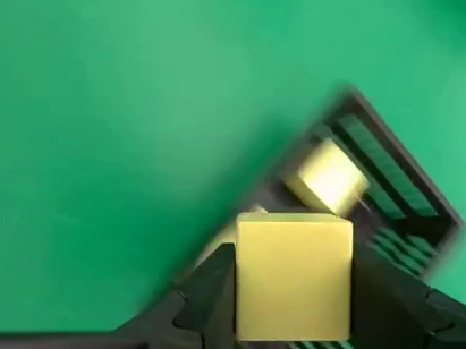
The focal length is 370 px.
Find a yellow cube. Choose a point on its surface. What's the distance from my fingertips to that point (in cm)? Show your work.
Where the fingertips would meet: at (287, 256), depth: about 10.9 cm
Yellow cube: at (329, 181), depth: about 20.8 cm
Ahead = object depth - fingertip depth = 20.8 - 10.9 = 9.9 cm
Right of the fingertips: about 3.4 cm
Down from the fingertips: about -2.6 cm
Straight-line distance = sqrt(ahead^2 + right^2 + down^2) = sqrt(9.9^2 + 3.4^2 + (-2.6)^2) = 10.8 cm
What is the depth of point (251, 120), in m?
0.23
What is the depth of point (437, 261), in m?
0.20
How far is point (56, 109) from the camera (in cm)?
19.9
